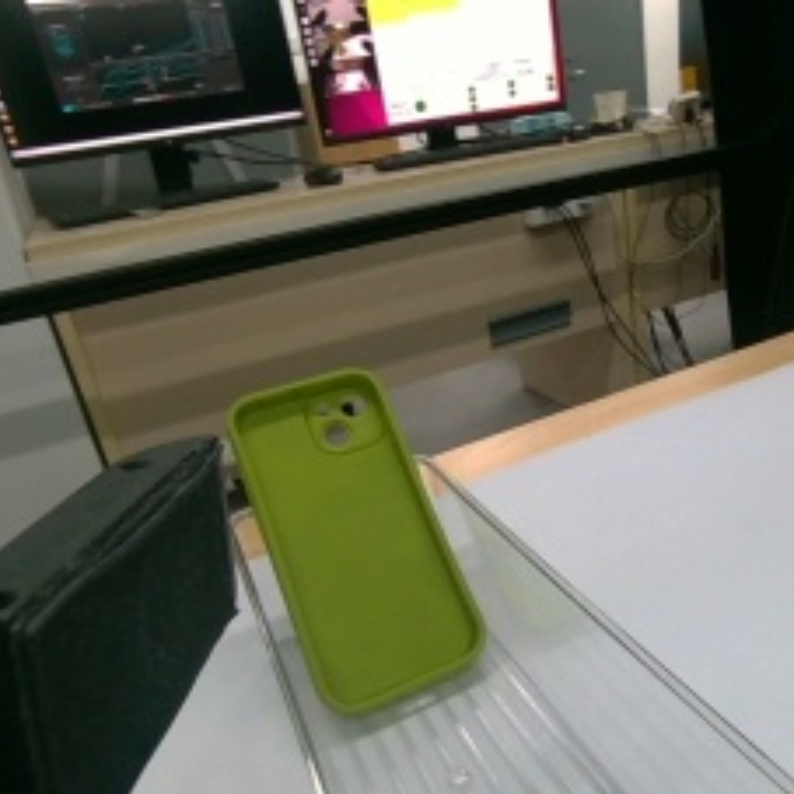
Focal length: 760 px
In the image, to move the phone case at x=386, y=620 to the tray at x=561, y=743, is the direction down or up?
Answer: Down
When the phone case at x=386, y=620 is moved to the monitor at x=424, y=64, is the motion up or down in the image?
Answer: Up
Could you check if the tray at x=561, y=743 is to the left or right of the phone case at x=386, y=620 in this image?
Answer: Right
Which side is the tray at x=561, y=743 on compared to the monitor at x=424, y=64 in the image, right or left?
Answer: Right
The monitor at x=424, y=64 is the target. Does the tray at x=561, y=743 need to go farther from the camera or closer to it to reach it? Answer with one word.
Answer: Farther
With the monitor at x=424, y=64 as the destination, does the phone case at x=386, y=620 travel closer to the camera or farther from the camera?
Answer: Farther
